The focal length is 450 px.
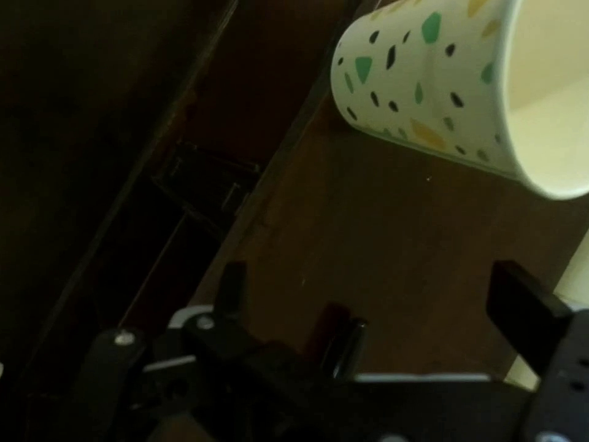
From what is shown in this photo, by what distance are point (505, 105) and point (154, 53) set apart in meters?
0.377

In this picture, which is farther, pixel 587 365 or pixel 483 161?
pixel 483 161

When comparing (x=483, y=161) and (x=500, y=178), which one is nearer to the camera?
(x=483, y=161)

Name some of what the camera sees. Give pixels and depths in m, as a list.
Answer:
- coffee cup (426, 79): 0.159 m
- marker (349, 347): 0.257 m

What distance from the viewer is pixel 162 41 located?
16.88 inches

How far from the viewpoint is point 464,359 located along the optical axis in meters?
0.336

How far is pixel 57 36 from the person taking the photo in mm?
388

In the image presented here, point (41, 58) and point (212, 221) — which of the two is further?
point (41, 58)

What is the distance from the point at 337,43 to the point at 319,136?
1.96 inches

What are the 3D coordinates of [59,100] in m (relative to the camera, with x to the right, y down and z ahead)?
(-0.210, -0.107, 0.400)

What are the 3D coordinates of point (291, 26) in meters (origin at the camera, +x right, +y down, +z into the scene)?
(-0.002, -0.136, 0.314)

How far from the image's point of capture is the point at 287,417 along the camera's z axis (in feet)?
0.265

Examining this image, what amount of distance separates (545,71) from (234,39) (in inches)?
12.28

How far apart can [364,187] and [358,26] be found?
8.3cm

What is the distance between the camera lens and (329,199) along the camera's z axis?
24.2cm

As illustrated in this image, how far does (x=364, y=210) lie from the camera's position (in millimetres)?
256

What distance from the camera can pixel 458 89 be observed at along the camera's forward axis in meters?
0.146

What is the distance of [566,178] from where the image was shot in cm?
15.7
